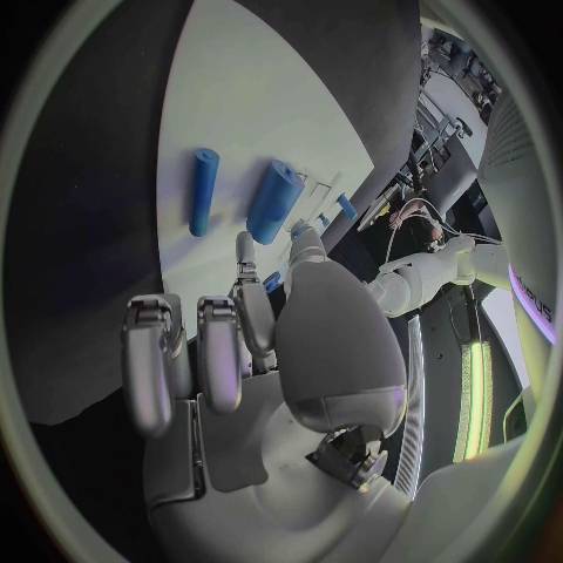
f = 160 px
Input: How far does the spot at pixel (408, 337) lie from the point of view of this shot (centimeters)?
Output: 229.4 centimeters
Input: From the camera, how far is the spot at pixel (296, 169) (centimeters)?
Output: 14.7 centimeters
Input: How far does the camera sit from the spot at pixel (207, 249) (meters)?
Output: 0.150 meters
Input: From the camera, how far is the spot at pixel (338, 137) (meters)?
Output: 0.144 meters
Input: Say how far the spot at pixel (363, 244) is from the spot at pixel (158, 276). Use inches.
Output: 109.5 inches
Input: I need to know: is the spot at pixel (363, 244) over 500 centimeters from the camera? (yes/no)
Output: No
